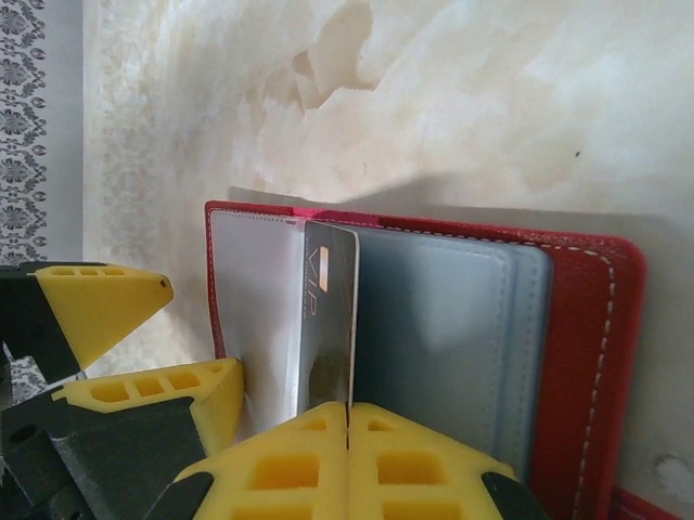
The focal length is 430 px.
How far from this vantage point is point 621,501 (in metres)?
0.070

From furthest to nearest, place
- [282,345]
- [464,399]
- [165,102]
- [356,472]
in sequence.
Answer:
[165,102] → [282,345] → [464,399] → [356,472]

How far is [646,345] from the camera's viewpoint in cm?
6.7

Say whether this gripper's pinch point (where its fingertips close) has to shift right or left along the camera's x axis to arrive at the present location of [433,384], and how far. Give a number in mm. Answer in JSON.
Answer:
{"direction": "right", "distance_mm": 18}

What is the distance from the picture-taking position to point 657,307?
0.066m

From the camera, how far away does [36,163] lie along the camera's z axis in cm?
54.5

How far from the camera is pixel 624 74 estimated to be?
0.225ft

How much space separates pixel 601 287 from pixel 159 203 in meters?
0.264

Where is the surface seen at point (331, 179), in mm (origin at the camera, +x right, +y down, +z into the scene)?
(-5, -26, 130)

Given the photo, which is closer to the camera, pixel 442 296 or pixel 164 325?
pixel 442 296

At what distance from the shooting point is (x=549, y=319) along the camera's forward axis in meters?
0.073

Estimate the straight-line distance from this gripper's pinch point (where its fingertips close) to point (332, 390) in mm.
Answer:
12

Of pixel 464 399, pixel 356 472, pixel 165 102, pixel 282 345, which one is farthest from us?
pixel 165 102

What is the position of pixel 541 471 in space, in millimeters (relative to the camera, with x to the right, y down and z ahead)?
(35, 37, 76)

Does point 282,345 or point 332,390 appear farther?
point 282,345

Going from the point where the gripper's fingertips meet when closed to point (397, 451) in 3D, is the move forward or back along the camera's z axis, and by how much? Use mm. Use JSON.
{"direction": "back", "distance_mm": 23}

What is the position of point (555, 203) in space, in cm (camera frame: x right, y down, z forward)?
(3.8, -1.1, 7.8)

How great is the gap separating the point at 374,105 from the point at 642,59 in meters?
0.063

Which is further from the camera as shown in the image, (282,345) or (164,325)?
(164,325)

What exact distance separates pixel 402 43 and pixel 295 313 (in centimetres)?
8.3

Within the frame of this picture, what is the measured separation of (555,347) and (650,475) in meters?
0.024

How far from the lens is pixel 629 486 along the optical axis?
2.73 inches

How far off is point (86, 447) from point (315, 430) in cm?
7.6

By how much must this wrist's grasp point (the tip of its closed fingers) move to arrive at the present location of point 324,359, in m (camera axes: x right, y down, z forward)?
(-0.006, -0.011, 0.017)

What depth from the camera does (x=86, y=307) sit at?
0.216 metres

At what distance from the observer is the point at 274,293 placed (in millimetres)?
144
